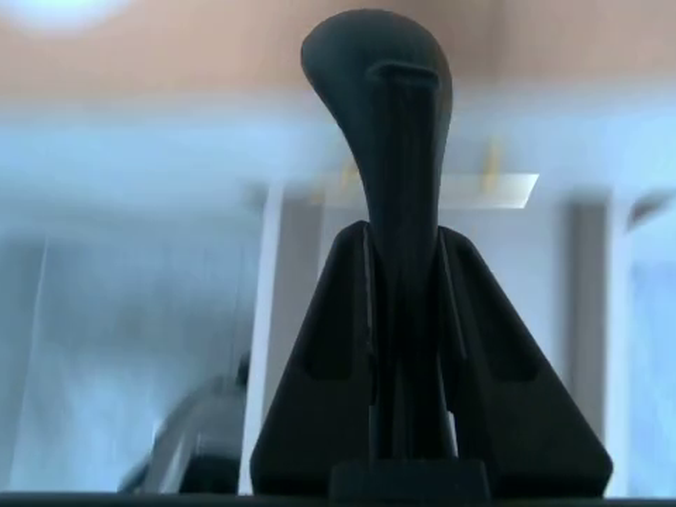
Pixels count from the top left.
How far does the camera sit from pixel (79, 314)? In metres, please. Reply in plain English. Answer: Approximately 1.141 meters.
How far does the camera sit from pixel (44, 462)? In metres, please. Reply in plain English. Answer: Approximately 1.156 meters.
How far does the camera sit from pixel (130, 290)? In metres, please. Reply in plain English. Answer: Approximately 1.100 meters.
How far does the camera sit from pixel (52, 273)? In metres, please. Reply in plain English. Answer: Approximately 1.169 meters.
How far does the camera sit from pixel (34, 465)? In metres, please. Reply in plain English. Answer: Approximately 1.164 meters.
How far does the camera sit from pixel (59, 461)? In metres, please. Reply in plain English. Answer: Approximately 1.141 meters.
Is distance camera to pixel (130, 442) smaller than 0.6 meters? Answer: no
